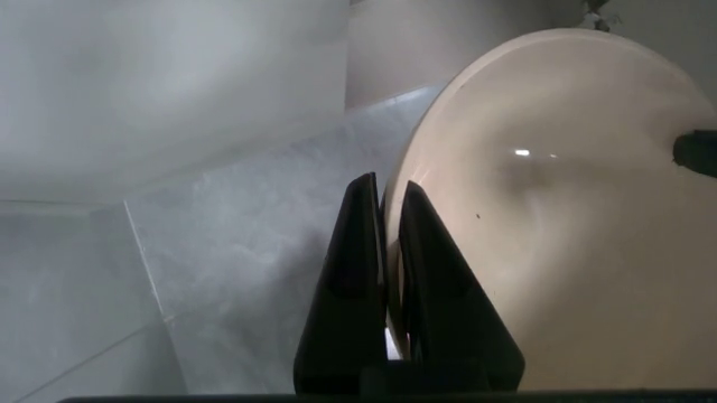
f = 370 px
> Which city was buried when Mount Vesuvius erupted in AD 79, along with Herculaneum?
Pompeii
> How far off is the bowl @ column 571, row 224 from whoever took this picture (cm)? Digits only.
16
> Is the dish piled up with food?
No, it looks empty.
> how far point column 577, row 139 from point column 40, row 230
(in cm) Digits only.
60
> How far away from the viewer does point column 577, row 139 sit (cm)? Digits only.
15
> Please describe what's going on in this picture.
A dark two-fingered gripper has its jaws on either side of the edge of a round, cream-coloured dish. Behind it are a grey tiled floor and a pale, plain surface. A small dark object pokes in at the right edge, over the dish.
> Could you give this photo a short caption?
Gripper holding a pale dish's rim
